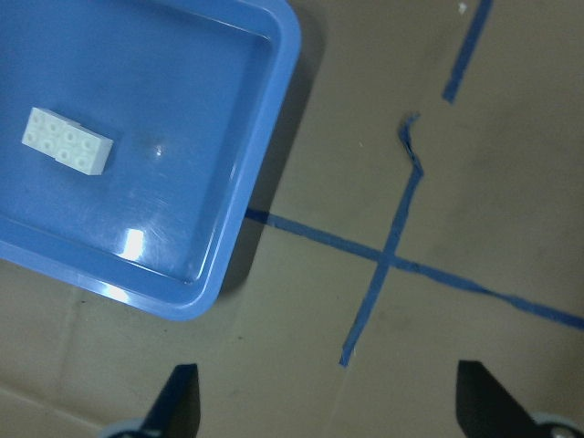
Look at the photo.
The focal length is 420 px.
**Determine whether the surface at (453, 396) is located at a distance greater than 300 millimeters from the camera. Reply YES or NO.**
YES

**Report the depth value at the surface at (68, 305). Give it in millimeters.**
388 millimeters

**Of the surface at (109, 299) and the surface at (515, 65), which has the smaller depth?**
The surface at (515, 65)

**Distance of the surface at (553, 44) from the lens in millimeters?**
316 millimeters

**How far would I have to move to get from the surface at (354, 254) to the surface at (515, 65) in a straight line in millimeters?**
190 millimeters

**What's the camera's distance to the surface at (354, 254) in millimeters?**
353 millimeters

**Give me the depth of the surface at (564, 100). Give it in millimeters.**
320 millimeters

